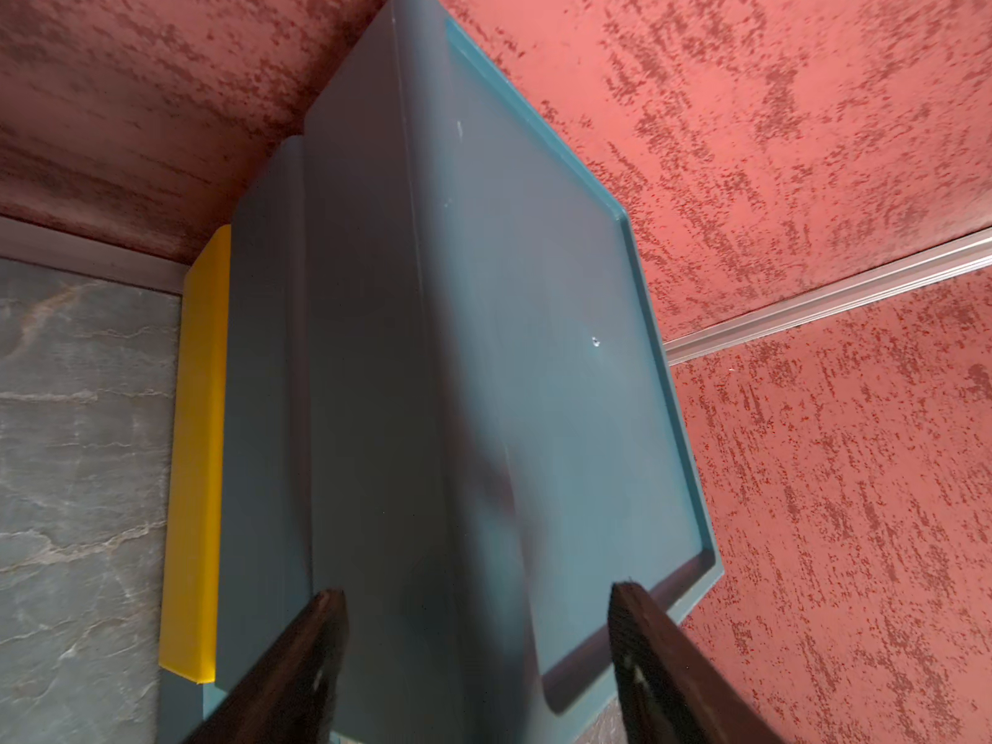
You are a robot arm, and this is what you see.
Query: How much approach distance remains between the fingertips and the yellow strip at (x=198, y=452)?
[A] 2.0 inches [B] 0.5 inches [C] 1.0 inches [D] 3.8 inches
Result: D
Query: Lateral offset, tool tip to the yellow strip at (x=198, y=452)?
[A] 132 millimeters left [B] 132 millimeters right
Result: A
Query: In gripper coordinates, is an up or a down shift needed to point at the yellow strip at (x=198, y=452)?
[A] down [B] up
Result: A
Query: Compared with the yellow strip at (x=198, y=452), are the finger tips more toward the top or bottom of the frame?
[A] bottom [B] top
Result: A
